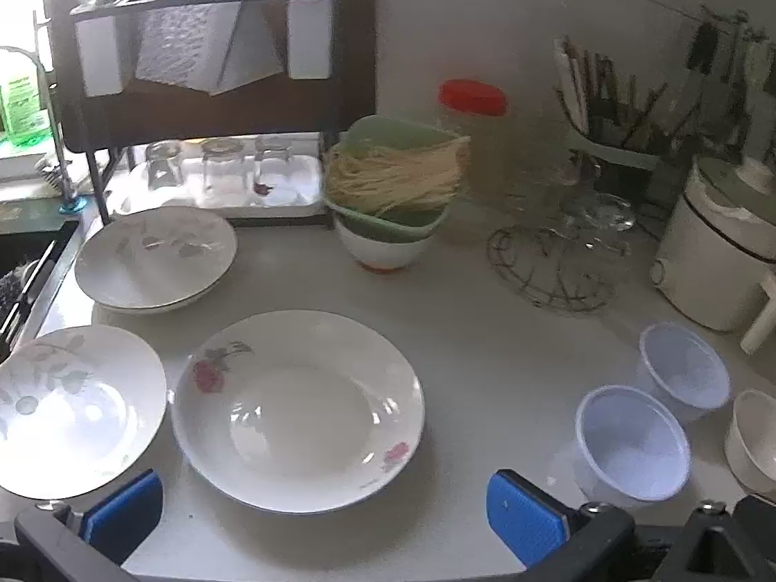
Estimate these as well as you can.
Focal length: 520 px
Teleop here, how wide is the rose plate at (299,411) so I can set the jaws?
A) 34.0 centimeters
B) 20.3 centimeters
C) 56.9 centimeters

B

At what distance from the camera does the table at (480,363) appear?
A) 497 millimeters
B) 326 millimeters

A

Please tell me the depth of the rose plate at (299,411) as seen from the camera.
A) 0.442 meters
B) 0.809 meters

A

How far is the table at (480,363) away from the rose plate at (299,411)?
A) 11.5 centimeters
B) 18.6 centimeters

B

